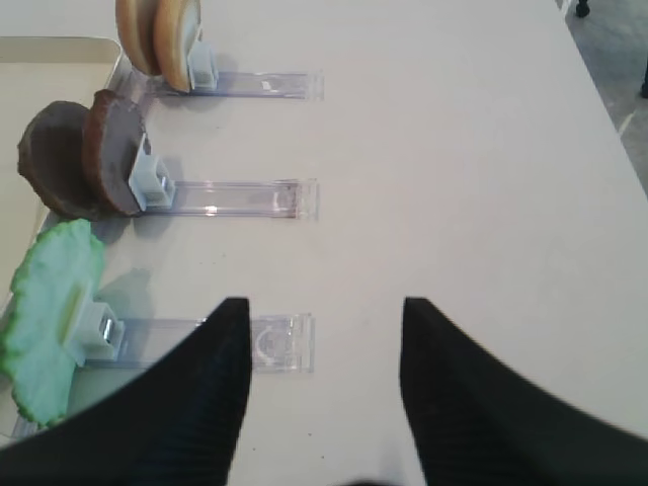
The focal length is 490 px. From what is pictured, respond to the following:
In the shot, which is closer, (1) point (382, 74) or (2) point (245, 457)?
(2) point (245, 457)

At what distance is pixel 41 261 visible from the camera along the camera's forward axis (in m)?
0.257

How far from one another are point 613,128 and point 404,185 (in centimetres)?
21.0

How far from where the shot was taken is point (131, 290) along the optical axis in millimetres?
359

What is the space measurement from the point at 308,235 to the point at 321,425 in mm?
143

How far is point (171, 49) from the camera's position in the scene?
1.384 ft

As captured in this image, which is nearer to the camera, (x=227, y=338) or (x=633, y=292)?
(x=227, y=338)

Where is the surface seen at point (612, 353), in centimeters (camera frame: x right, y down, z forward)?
(18.8, 8.3, 32.9)

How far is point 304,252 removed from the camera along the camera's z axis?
37.8 centimetres

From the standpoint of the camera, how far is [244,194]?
0.412 meters

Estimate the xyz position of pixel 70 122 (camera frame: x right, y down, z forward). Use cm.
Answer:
(-18.1, -7.4, 35.1)

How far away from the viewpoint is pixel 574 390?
12.38 inches

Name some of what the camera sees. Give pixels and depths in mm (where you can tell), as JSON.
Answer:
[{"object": "white tabletop", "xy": [456, 152], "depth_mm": 440}, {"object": "clear holder", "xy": [257, 342]}]

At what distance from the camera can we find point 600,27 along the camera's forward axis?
1.937 m

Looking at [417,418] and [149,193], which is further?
[149,193]

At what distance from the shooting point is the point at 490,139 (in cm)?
45.0

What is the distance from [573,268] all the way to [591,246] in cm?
2.8

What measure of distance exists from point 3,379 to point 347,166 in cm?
29.3
